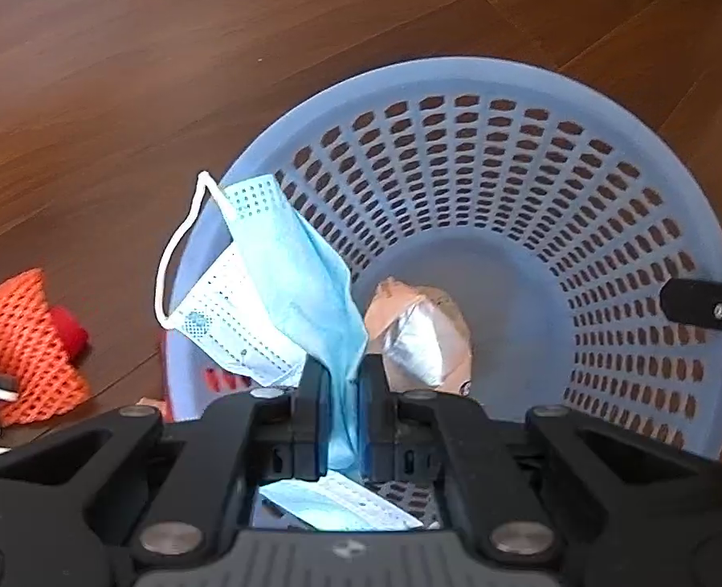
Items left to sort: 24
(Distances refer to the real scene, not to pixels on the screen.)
Query: How far is pixel (x=382, y=466) from pixel (x=122, y=208)?
Result: about 36.4 cm
Query: Work out how far pixel (x=382, y=466) is from the camera's viewpoint.
Result: about 11.0 cm
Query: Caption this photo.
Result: A black gripper holds a disposable face mask over a round plastic basket.
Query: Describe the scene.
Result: A black gripper holds a light blue and white face mask above a round blue basket on a brown wooden floor. Another mask and a crumpled wrapper with a silvery patch are also visible at the basket. An orange netted item and something red lie off to the left.
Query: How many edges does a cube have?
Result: A cube has twelve edges.
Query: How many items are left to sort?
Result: 24 items
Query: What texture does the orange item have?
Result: Mesh
Query: So how far is the blue surgical mask @ (x=283, y=289) from pixel (x=689, y=85)?
Result: about 84.2 cm
